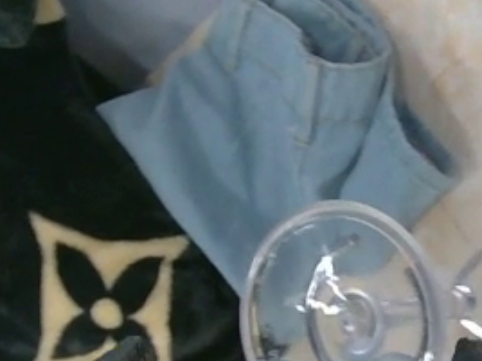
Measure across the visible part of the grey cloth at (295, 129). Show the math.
Actual size ≈ 18.6 cm
Edge pixels: (181, 223), (393, 50)
Size in pixels = √((393 − 181)² + (223 − 50)²) = 274 px
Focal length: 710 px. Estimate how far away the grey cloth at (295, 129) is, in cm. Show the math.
Distance from the camera = focal length × actual size / size in pixels = 710 × 18.6 / 274 = 48.2 cm
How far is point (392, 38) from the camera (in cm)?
49.0
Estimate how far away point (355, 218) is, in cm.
19.7
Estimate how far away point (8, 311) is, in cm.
46.8
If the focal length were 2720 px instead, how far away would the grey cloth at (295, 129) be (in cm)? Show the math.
Distance from the camera = focal length × actual size / size in pixels = 2720 × 18.6 / 274 = 184.6 cm
